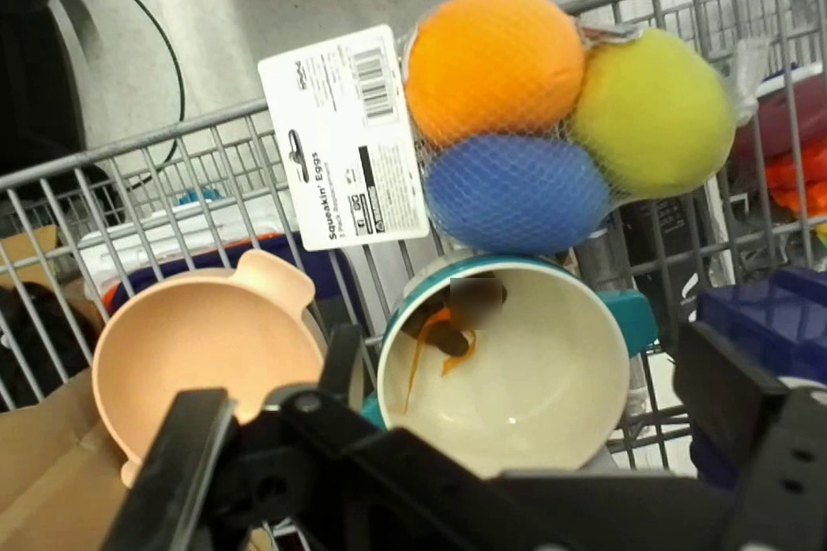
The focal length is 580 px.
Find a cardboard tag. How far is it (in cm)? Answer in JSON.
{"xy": [343, 141], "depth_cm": 29.3}
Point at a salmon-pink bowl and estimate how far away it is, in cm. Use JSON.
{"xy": [201, 339], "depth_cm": 33.6}
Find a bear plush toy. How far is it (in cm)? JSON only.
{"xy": [453, 338], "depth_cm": 32.5}
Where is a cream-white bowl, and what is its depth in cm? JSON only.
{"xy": [546, 370], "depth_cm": 34.6}
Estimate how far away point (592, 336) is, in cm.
30.7
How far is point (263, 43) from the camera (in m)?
0.971
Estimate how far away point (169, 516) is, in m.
0.086
